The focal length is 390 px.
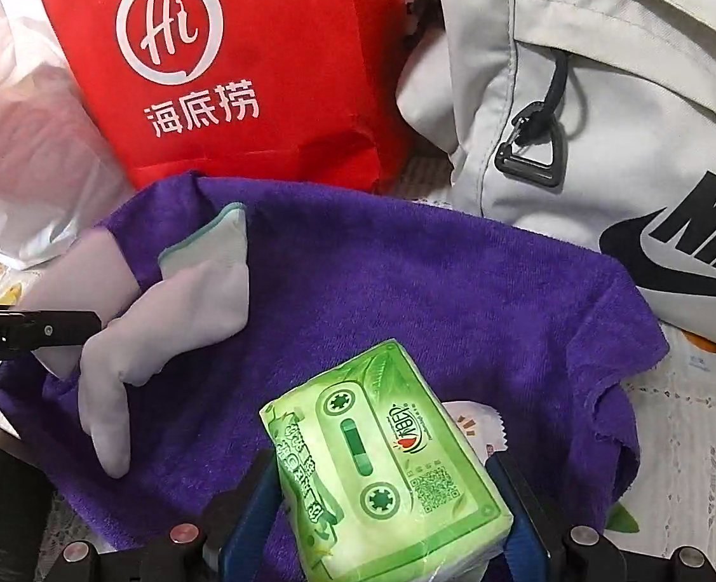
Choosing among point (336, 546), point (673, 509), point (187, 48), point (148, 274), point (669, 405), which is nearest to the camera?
point (336, 546)

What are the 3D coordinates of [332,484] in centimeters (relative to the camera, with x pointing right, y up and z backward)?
(-0.7, -4.9, -9.2)

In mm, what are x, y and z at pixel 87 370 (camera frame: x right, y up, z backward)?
(-123, -30, -145)

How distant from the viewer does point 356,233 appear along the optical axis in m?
0.22

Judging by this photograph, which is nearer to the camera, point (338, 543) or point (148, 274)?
point (338, 543)

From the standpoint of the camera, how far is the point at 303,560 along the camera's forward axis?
8.1 centimetres

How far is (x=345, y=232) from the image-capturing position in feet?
0.74

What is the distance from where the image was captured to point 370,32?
18.4cm

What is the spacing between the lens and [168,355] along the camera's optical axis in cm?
17.0

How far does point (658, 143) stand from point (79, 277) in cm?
29.8

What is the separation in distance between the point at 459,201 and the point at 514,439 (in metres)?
0.13

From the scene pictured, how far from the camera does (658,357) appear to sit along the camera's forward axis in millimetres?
131

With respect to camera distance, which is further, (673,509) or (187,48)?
(187,48)

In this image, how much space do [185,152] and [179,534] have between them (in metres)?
0.26

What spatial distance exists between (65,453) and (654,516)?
285 millimetres

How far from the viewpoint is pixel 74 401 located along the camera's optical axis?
0.19 meters

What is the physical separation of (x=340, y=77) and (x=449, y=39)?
63mm

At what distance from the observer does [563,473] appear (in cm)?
11.8

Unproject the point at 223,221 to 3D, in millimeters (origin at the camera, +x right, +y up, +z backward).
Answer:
(-85, 46, -237)

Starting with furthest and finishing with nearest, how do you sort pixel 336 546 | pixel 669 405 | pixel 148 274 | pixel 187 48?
pixel 148 274 > pixel 187 48 > pixel 669 405 > pixel 336 546

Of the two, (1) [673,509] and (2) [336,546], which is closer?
(2) [336,546]

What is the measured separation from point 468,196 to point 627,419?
13.5 centimetres

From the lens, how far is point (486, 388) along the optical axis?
0.16m
